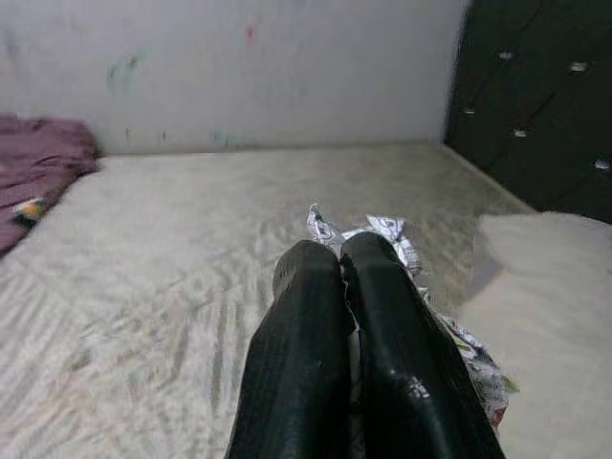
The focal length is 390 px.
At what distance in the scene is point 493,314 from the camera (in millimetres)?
495

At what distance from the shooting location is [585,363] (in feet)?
1.308

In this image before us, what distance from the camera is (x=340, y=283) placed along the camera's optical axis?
7.6cm

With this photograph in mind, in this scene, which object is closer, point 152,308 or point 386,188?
point 152,308

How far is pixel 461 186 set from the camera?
110.0 centimetres

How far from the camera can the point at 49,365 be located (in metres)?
0.579

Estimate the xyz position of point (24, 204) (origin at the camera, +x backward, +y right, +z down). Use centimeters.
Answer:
(-95.1, -69.2, -5.4)

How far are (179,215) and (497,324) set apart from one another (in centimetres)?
74.8

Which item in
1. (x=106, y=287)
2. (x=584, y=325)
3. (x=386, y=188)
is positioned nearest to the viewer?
(x=584, y=325)

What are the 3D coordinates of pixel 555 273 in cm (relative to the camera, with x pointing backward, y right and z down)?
(-52.1, 33.6, 6.5)

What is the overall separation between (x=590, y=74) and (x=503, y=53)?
296 millimetres

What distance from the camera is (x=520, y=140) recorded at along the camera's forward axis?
100.8 cm

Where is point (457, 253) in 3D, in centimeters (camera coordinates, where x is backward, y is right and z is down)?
(-82.6, 32.3, 6.0)

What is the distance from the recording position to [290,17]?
1.187 meters

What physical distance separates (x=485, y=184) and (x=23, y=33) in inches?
55.50

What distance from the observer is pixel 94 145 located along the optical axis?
1.274m

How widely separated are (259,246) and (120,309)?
299 millimetres

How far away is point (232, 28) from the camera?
1.187m

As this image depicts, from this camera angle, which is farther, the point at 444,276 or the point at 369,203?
the point at 369,203

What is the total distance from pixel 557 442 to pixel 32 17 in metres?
1.494

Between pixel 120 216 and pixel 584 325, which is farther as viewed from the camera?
pixel 120 216

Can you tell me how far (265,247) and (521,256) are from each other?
19.24 inches

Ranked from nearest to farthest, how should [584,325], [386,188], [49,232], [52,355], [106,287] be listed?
[584,325]
[52,355]
[106,287]
[49,232]
[386,188]
